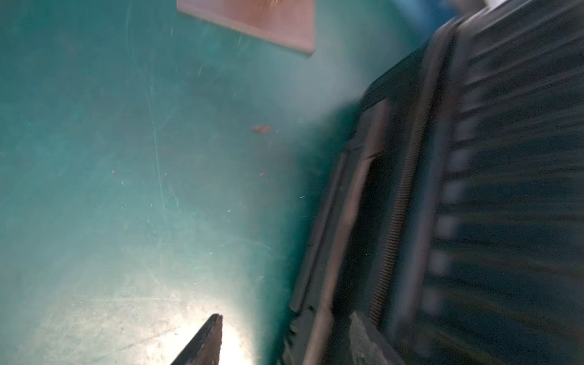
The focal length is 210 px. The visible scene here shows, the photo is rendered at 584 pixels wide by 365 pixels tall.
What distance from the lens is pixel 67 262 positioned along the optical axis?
0.512 feet

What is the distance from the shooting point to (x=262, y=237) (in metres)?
0.219

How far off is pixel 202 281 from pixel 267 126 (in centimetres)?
15.9

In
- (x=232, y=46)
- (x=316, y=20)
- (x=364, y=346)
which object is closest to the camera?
(x=364, y=346)

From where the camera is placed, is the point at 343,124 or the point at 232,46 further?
the point at 343,124

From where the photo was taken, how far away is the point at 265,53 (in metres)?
0.226

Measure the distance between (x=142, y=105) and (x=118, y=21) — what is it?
0.067m

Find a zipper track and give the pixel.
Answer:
(398,221)

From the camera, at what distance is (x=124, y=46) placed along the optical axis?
6.91 inches

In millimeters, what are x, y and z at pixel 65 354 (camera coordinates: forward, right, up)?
(154, -175, -124)

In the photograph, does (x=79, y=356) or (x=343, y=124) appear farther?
(x=343, y=124)

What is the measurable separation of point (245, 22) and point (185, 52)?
71 mm

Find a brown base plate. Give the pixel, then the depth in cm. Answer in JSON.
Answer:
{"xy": [257, 20], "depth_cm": 22.3}

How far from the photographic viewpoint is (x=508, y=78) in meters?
0.135

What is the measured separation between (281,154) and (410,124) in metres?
0.125

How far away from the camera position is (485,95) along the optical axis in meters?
0.142

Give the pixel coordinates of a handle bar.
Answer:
[346,229]

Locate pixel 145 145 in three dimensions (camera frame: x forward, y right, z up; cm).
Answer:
(17.9, -12.8, 3.0)

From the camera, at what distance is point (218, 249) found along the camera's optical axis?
0.660 ft

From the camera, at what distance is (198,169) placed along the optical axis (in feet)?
0.642
